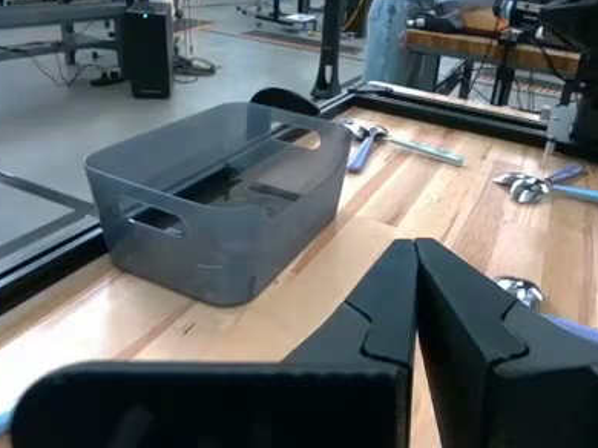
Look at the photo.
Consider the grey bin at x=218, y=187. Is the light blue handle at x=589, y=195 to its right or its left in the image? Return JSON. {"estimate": "right"}
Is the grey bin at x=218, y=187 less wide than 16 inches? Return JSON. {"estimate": true}
